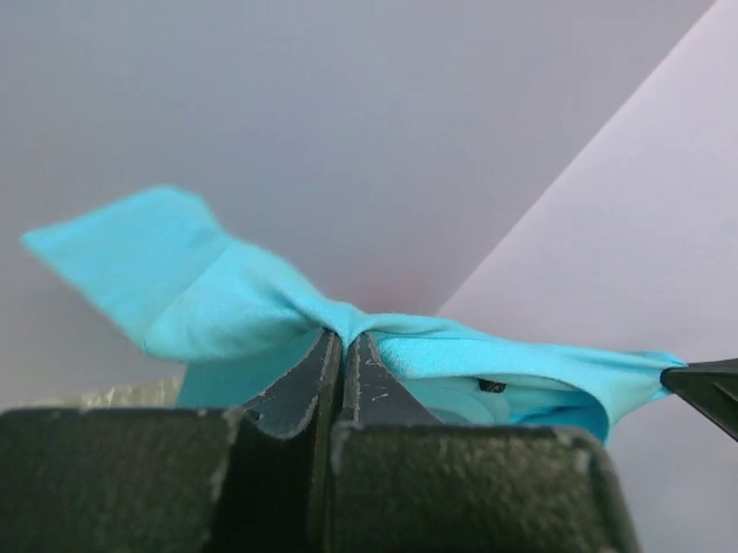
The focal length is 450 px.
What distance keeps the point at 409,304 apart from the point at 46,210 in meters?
0.68

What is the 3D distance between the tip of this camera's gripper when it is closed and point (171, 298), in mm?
94

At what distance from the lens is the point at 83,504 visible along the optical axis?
0.097ft

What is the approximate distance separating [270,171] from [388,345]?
38.0cm

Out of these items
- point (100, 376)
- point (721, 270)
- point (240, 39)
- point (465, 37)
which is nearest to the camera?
point (240, 39)

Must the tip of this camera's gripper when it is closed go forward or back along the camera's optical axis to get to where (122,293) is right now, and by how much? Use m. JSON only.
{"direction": "forward", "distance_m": 0.045}

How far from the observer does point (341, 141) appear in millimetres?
522

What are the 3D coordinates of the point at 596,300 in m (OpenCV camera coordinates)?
(0.421, 0.038, 0.823)

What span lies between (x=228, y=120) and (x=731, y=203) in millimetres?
732

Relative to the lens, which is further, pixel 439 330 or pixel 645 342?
pixel 645 342

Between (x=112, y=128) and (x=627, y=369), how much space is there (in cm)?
44.3

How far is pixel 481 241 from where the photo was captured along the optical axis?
908 mm

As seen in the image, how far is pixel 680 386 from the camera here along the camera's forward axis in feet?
1.15

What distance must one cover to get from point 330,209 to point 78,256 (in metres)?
0.43

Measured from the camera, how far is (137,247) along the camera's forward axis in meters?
0.20

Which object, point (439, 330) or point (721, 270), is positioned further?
point (721, 270)

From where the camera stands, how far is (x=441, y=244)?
0.83m

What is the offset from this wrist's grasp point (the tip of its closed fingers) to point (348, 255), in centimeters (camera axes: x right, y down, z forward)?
(-2.3, -5.5, 55.4)

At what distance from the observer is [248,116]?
437 mm

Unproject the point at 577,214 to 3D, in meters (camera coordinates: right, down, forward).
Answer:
(0.394, -0.121, 0.843)

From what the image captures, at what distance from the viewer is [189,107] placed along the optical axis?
0.40 m

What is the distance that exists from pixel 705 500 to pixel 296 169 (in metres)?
0.81

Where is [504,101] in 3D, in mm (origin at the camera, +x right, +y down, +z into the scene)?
(189, -244, 617)

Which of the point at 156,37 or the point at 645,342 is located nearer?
the point at 156,37

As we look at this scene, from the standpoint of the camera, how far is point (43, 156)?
369 mm

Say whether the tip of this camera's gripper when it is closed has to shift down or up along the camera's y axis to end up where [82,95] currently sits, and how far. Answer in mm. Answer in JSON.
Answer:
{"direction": "up", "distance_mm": 163}

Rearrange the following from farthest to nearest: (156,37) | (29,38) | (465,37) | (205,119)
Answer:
1. (465,37)
2. (205,119)
3. (156,37)
4. (29,38)
